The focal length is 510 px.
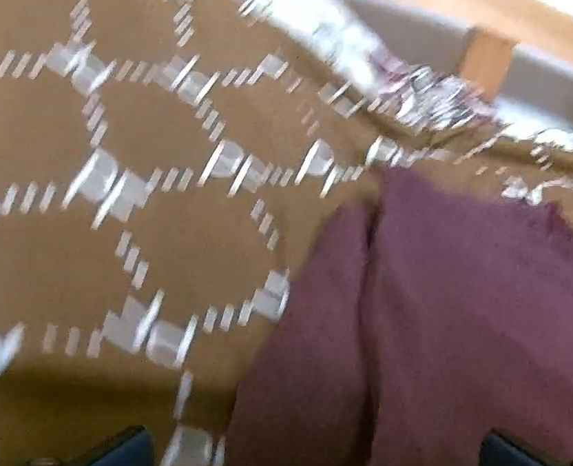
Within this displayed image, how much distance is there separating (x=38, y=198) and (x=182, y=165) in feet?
0.255

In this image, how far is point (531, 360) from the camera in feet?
0.736

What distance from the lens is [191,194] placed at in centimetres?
24.6

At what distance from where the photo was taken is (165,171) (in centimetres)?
24.7

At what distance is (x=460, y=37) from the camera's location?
46.8 centimetres

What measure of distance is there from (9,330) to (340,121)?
265mm

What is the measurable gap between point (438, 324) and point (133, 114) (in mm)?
188

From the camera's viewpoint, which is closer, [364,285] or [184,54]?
[364,285]

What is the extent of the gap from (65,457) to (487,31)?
0.494 metres

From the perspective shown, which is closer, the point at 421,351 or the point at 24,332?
the point at 24,332

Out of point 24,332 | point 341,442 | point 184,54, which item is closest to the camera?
point 24,332

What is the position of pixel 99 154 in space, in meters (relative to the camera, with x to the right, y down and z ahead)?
(-0.088, -0.039, 0.228)

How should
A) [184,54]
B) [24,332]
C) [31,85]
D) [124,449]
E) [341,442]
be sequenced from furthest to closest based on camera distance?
[184,54]
[31,85]
[341,442]
[24,332]
[124,449]

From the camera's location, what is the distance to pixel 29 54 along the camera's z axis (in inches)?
8.81

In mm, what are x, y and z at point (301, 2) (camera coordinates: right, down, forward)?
(11, -207, 422)

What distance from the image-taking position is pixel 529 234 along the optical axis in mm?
301

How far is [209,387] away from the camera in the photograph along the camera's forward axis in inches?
7.31

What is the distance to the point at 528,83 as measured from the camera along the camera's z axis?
0.492 metres

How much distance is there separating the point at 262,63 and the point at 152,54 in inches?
3.14

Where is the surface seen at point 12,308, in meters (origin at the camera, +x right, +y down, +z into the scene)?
(-0.095, 0.023, 0.157)

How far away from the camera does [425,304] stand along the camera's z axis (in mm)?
247

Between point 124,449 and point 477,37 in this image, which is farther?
point 477,37

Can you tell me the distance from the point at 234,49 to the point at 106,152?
133 mm
